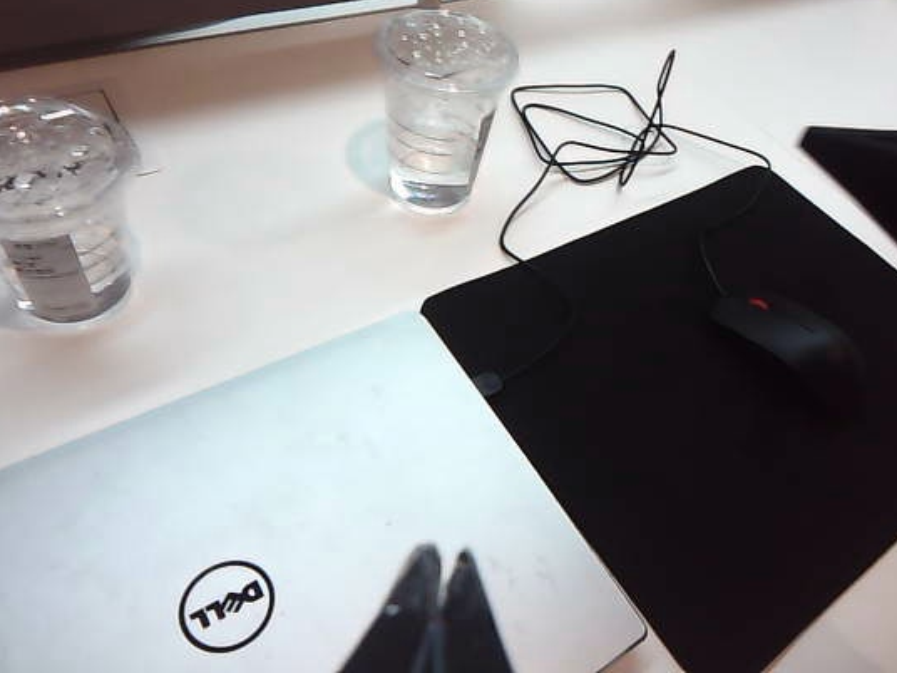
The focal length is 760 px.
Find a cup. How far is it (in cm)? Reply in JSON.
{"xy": [447, 61], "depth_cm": 49.8}
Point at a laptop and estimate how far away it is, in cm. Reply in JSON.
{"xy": [231, 529], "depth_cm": 36.7}
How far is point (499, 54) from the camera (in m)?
0.514
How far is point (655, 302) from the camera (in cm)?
54.3
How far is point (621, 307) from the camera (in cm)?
53.3
